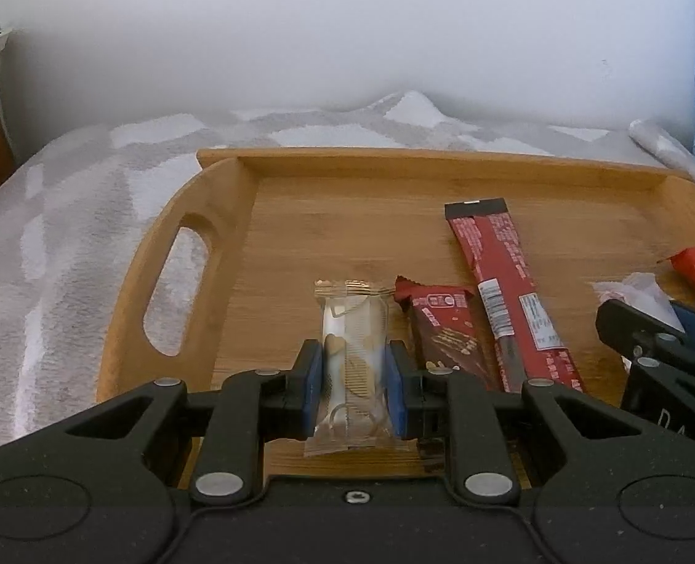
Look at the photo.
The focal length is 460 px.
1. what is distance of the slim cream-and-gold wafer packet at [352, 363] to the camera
~140 millimetres
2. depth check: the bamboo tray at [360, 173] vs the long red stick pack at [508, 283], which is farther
The bamboo tray
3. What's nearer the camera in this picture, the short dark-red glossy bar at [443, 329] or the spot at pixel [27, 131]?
The short dark-red glossy bar at [443, 329]
